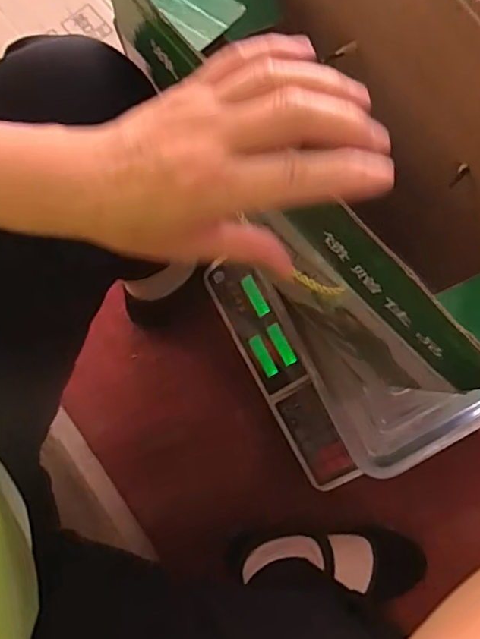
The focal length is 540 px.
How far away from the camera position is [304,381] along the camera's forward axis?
26.41 inches

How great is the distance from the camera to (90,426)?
757 mm

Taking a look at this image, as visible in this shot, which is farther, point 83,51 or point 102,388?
point 102,388

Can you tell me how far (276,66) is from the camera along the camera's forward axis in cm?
23.1

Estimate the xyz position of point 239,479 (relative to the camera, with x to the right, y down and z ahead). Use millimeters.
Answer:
(7, 210, 735)

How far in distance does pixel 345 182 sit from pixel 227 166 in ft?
0.165

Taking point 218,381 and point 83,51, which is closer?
point 83,51

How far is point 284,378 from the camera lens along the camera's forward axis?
0.689 meters

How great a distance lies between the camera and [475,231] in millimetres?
407

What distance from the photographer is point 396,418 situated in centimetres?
61.3

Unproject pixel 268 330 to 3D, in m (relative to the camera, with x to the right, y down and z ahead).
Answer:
(0.042, 0.013, 0.688)

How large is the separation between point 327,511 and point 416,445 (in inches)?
6.47

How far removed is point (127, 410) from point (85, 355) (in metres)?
0.094

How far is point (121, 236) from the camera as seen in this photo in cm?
26.3

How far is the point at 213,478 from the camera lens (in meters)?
0.741

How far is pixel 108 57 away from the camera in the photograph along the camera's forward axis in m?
0.374

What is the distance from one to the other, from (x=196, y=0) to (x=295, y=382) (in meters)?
0.439

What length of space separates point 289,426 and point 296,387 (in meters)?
0.053

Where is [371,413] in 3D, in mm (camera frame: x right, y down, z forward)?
(159, 110, 623)

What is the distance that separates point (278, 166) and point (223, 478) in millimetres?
584
